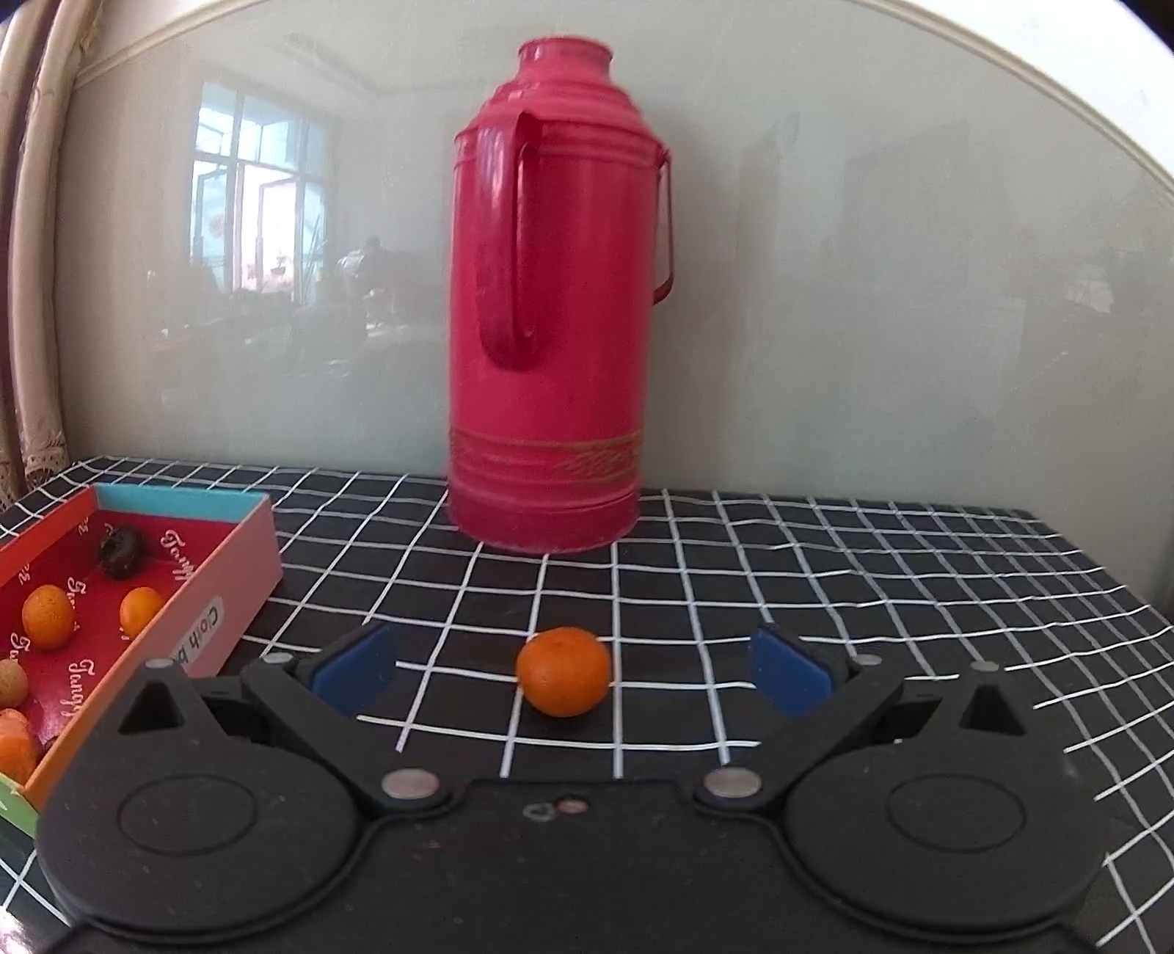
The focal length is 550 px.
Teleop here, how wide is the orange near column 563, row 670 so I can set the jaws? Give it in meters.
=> Probably around 0.040m.
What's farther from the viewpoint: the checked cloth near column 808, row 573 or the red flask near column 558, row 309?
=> The more distant is the checked cloth.
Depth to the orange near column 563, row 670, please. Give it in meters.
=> Around 0.219m.
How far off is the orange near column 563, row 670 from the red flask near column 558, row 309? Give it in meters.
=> Roughly 0.205m.
